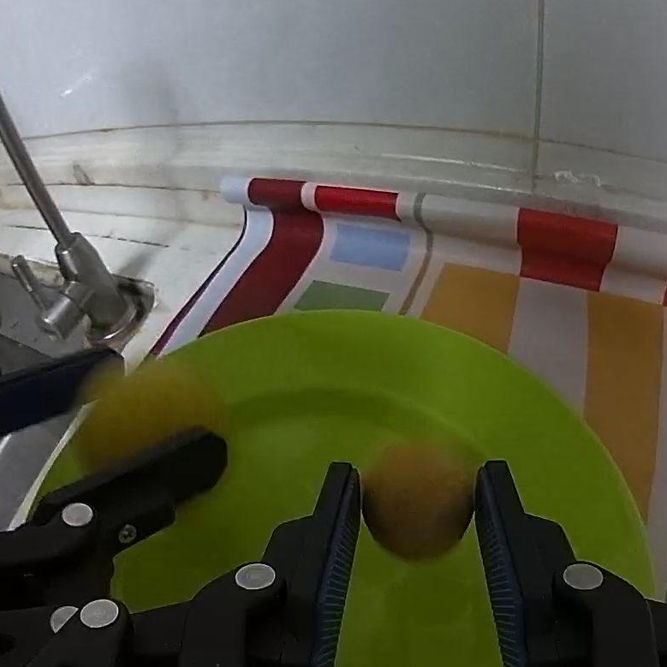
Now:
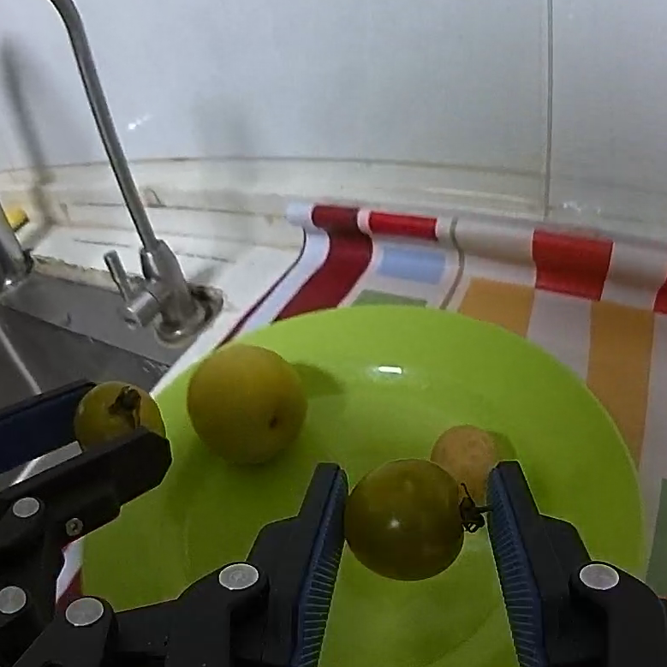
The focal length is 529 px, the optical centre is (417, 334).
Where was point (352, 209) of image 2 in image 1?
[296, 182]
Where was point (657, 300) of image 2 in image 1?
out of view
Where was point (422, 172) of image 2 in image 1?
[380, 135]
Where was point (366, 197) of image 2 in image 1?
[312, 167]
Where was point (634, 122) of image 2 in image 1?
[647, 76]
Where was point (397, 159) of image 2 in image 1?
[349, 120]
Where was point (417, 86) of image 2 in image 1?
[370, 30]
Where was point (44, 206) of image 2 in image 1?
out of view
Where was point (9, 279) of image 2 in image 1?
out of view
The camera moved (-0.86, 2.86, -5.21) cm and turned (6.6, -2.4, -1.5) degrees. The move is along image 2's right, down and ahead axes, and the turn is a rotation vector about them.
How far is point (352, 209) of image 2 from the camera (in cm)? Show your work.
Same point in image 1: (296, 182)
Lens distortion: too large to triangulate
Depth ~ 30.9 cm
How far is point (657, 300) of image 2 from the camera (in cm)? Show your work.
Same point in image 1: out of view, so can't triangulate
Depth ~ 27.0 cm
